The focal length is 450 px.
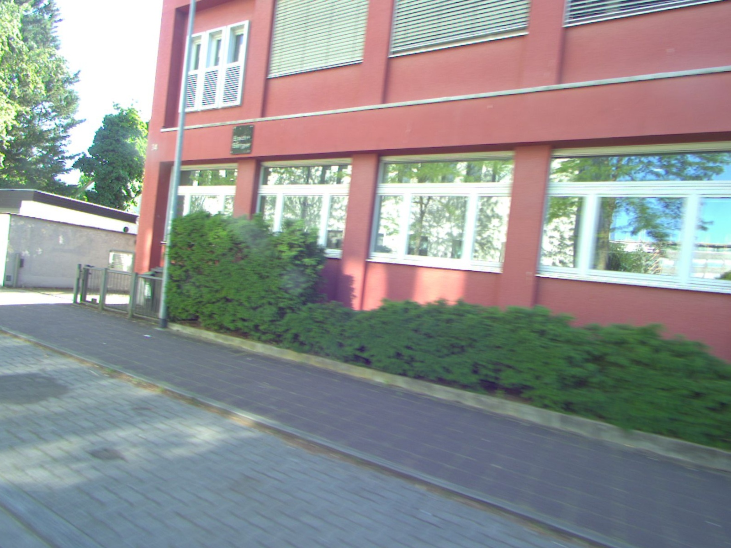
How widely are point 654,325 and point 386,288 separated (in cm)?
411

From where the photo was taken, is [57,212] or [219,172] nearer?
[219,172]

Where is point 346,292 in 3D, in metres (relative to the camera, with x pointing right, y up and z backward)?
(-0.36, -0.35, -8.57)

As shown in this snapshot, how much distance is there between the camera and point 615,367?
5148mm

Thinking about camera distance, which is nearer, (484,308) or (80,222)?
(484,308)

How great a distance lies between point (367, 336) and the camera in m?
6.34

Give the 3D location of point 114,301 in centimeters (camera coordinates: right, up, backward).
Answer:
(-542, -57, -953)

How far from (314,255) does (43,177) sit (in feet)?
76.9

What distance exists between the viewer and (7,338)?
257 inches

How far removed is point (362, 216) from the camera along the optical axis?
8.51 meters

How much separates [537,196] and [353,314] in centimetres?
333

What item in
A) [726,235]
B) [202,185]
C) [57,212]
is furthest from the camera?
[57,212]

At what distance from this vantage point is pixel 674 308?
20.5ft

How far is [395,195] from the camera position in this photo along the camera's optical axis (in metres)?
8.45

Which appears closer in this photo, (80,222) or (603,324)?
(603,324)

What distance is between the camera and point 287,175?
11.1 meters

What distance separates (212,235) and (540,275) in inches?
216

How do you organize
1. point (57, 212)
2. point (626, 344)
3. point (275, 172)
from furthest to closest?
point (57, 212) → point (275, 172) → point (626, 344)

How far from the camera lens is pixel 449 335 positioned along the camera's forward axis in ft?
19.1

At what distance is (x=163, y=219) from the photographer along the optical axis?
37.5 feet

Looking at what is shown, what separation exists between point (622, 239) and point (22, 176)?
90.3 ft

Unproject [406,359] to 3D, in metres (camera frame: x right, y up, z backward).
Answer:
(0.55, -1.12, -6.14)

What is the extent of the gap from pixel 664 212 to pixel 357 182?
7336 millimetres
